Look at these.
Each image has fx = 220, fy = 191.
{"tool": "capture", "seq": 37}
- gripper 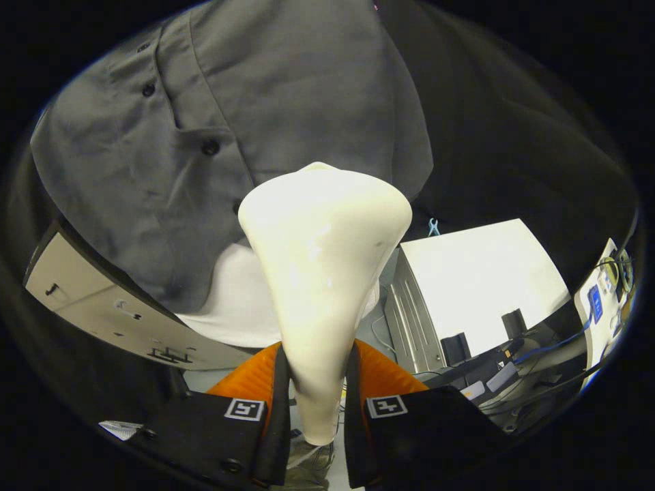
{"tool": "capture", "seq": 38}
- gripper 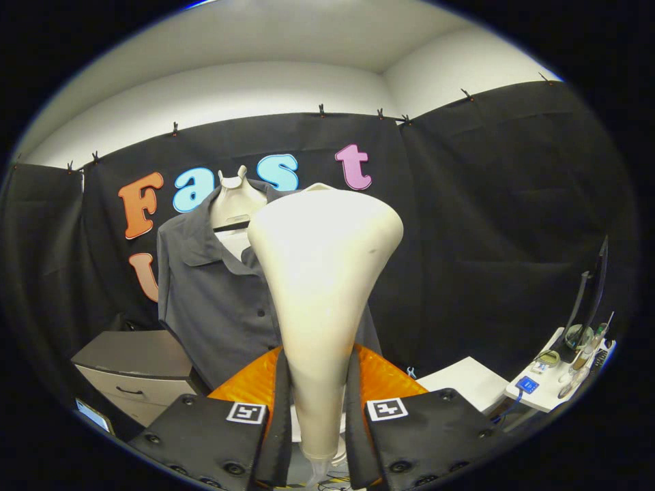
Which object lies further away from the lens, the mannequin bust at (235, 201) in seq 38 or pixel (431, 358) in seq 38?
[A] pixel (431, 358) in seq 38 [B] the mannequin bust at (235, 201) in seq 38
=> [A]
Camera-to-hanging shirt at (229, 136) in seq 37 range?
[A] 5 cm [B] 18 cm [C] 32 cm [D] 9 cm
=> [B]
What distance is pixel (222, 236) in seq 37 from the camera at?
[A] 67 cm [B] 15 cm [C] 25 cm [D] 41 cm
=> [C]
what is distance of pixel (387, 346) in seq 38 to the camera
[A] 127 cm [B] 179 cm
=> [A]
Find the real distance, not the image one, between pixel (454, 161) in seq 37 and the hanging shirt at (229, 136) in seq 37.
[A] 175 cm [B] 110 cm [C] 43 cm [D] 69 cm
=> [B]
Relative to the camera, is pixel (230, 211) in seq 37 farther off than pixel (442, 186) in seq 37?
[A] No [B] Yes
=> [A]
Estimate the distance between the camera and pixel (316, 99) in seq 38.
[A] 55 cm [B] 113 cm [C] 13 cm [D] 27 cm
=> [B]
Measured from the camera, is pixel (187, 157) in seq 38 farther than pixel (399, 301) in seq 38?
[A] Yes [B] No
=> [B]
